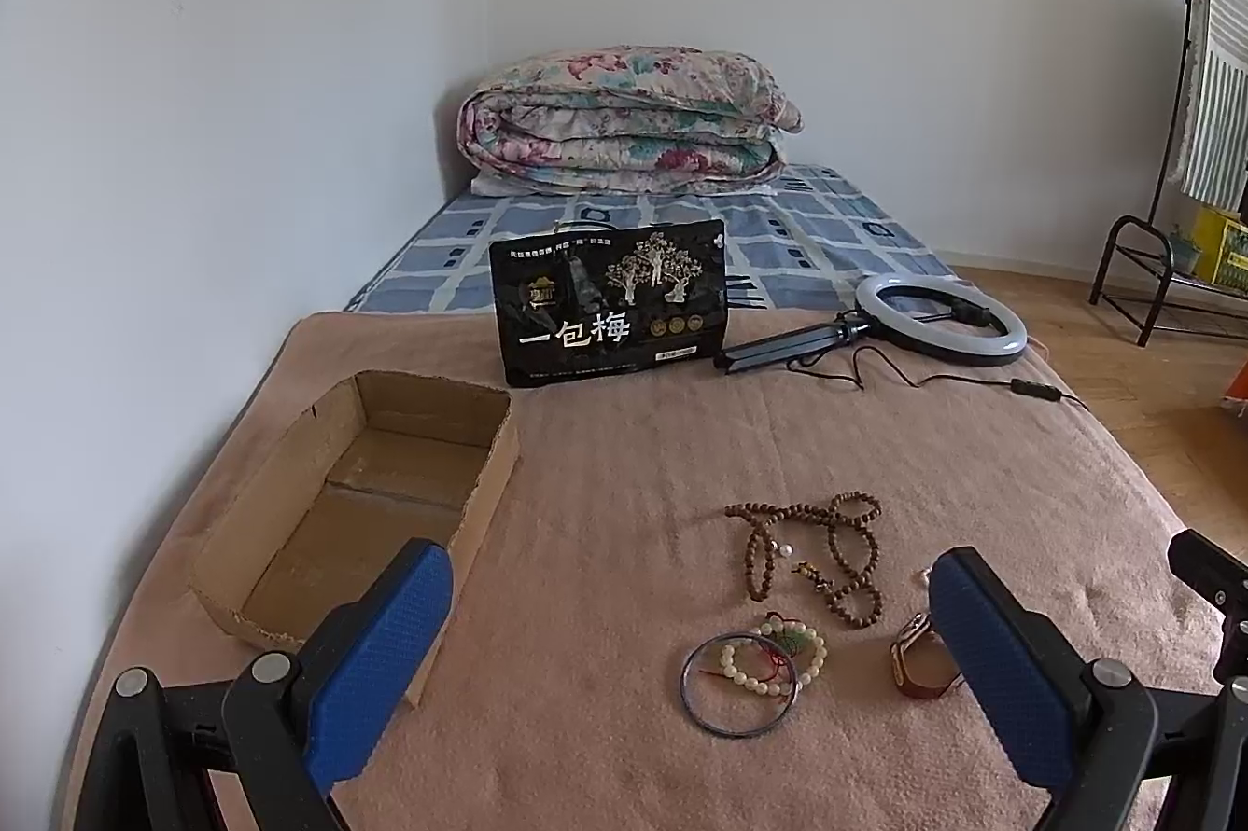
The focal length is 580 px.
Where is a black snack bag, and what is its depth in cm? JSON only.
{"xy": [611, 313], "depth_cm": 56.8}
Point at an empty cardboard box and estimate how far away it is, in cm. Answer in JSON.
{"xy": [357, 509], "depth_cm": 39.7}
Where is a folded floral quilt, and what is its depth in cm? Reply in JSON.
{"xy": [628, 117], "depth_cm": 113.6}
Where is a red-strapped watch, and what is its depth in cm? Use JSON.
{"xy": [918, 658], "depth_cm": 32.7}
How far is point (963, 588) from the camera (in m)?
0.093
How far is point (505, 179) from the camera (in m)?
1.157
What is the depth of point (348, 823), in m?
0.207
